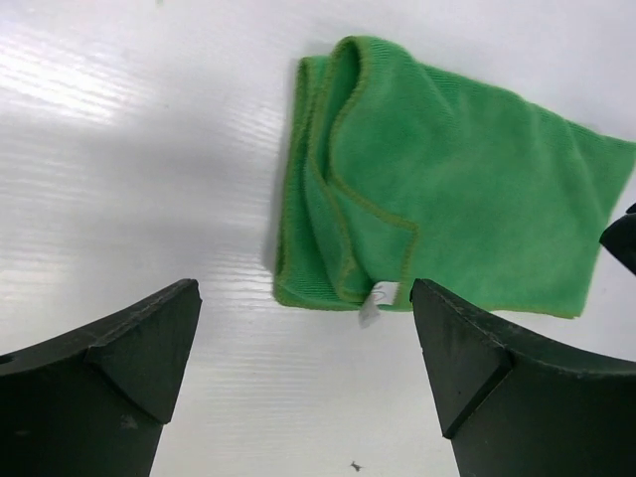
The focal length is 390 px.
Input: Does the end effector have to travel left to line up with the green towel at (447,179)?
Output: No.
Input: What depth would a depth sensor at the camera report for the green towel at (447,179) (cm)? A rough figure will do.
Output: 24
